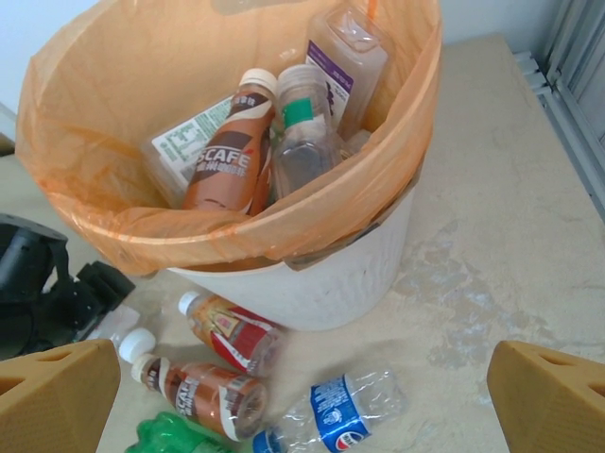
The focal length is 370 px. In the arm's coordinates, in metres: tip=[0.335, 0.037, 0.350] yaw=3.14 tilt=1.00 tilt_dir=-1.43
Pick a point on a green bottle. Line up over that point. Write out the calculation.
Green bottle: at (168, 433)
Where the gripper would land: (374, 413)
Offset right in the image ≈ -0.204 m
Offset up in the image ≈ -0.017 m
Image right, in the arm's axes = (cos(yaw), sin(yaw)) = (cos(3.14), sin(3.14)) = (-1.000, 0.002)
Image up, in the arm's axes = (-sin(yaw), cos(yaw)) = (-0.002, -1.000)
Move = offset right × image right + offset up × image up = -0.204 × (-1.000, 0.002) + (-0.017) × (-0.002, -1.000) = (0.204, 0.017) m
Target = tip + move = (0.335, 0.037) + (0.204, 0.017) = (0.539, 0.054) m
Length of the move = √(0.204² + 0.017²) = 0.205 m
Already lined up (within 0.02 m)? 0.205 ≥ 0.02, so no
